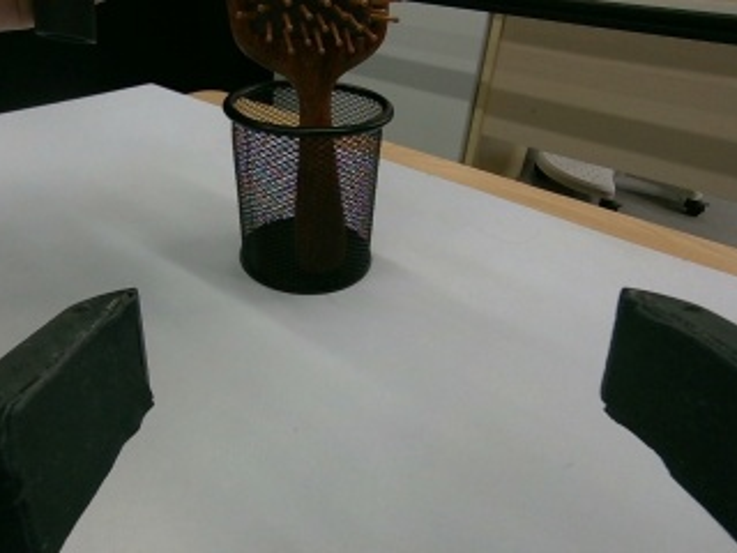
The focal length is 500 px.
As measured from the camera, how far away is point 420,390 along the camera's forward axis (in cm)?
23.6

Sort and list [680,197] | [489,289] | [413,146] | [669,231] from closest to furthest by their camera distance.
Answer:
[489,289], [669,231], [413,146], [680,197]

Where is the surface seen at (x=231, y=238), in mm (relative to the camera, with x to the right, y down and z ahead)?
(-93, -26, 332)

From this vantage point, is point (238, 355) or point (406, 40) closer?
point (238, 355)

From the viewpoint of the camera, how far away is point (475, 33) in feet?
4.481

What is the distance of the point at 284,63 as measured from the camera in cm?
24.5

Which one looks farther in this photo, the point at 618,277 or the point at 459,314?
the point at 618,277

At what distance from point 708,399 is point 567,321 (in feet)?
0.750

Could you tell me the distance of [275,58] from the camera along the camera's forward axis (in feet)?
0.798

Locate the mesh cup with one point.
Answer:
(305, 192)

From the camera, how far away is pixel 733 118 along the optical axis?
3.830 feet

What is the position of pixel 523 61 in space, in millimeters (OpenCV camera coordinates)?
(409, -571, 1355)

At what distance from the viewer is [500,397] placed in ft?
0.780

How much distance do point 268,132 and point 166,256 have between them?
12.0 cm

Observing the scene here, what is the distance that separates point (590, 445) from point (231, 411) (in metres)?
0.154

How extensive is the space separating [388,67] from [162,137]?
1.227m

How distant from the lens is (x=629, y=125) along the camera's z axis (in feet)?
4.234

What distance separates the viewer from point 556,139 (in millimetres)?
1407
